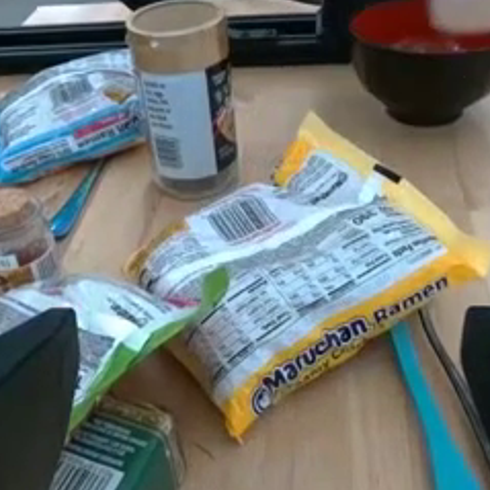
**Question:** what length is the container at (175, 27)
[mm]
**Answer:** About 120mm

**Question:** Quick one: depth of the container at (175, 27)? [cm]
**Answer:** About 38.1cm

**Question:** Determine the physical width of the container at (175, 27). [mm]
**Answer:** About 51mm

